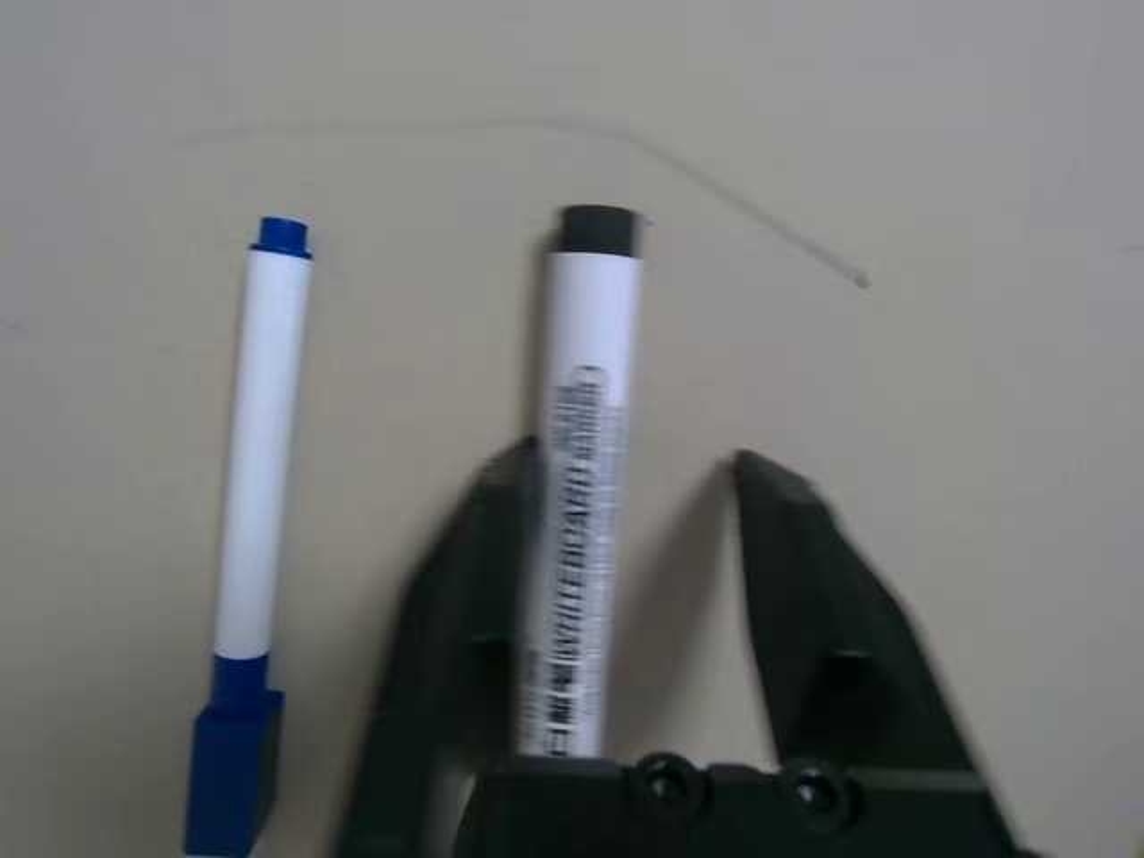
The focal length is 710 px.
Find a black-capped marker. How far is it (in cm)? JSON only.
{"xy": [581, 485], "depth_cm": 11.5}
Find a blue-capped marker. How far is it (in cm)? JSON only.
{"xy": [252, 538], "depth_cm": 12.1}
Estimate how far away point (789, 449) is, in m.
0.133
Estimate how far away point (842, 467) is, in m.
0.134
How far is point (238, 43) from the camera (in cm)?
11.4
